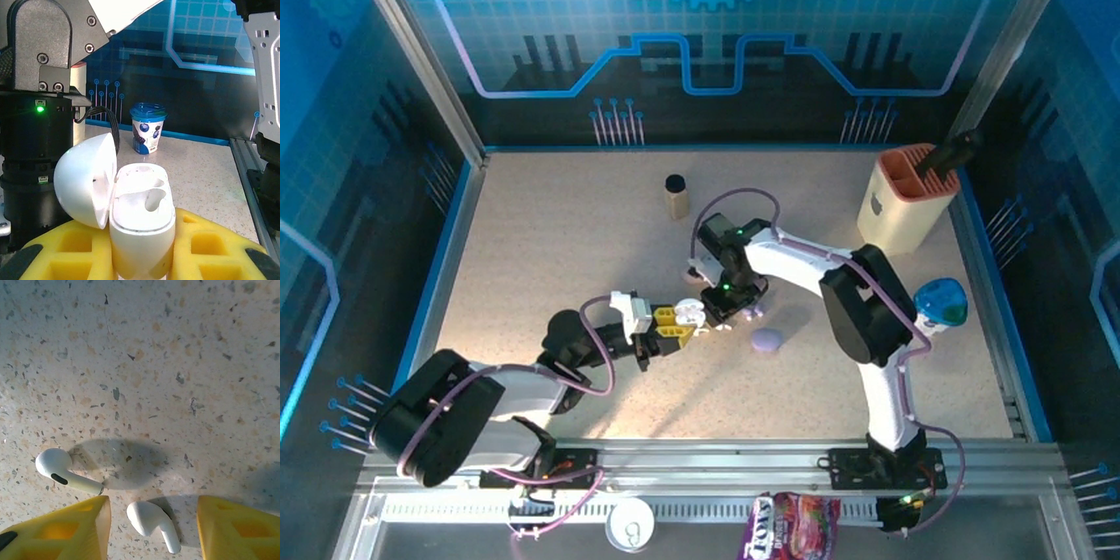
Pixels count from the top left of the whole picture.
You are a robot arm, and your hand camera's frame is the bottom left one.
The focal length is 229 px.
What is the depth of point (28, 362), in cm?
9.8
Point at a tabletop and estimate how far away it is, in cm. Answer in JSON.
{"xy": [196, 367], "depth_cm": 8.2}
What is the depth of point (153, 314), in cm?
7.9
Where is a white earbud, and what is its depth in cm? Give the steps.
Pixel: (66, 473)
Opposite edges: (38, 455), (103, 486)
Size in the image = √((103 − 38)² + (486 − 455)²) = 72 px
Physical size ≈ 3.2 cm
Distance from the camera = focal length × physical size ÷ size in the image = 229 × 3.2 ÷ 72 = 10.2 cm
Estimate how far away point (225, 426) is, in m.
0.086
